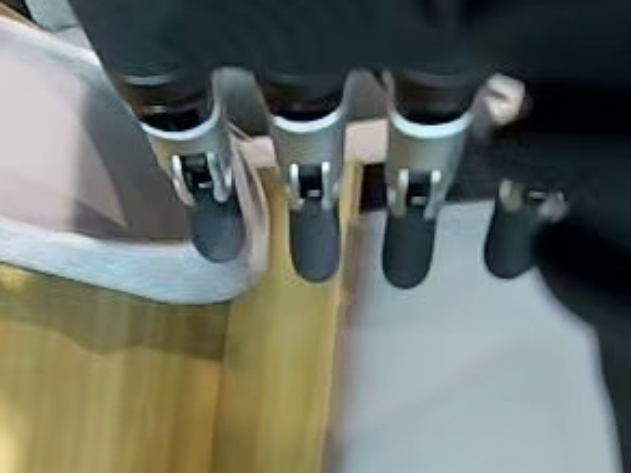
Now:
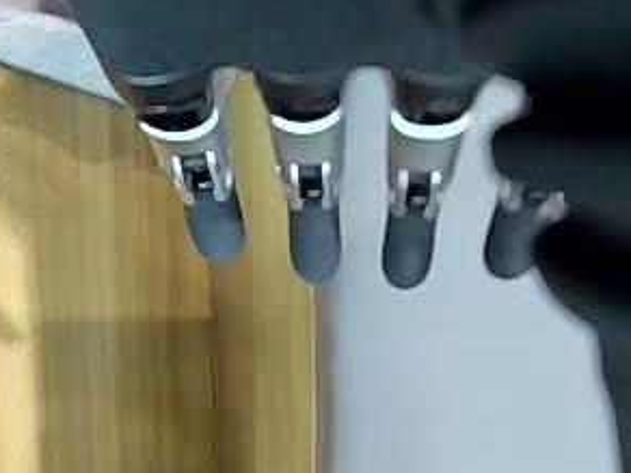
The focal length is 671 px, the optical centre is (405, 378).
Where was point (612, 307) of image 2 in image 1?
on the gripper
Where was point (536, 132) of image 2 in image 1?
on the gripper
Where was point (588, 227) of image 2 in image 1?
on the gripper
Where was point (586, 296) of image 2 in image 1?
on the gripper
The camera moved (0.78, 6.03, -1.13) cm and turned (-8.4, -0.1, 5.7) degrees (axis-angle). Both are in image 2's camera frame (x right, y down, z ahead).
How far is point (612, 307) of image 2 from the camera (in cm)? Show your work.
Same point in image 1: it moves with the camera, so can't triangulate
Estimated depth ≈ 6.2 cm
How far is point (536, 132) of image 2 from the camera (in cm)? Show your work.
Same point in image 1: it moves with the camera, so can't triangulate
Estimated depth ≈ 6.3 cm
